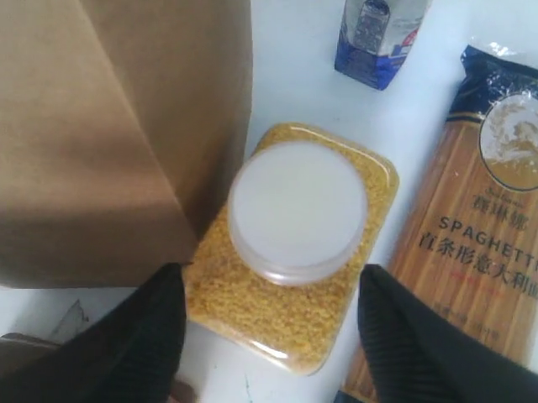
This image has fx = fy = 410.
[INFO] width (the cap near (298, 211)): 3.9 centimeters
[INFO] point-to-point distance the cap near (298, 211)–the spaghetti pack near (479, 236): 16.5 centimeters
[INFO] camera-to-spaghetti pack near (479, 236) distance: 23.7 centimeters
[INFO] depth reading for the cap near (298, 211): 11.7 centimeters
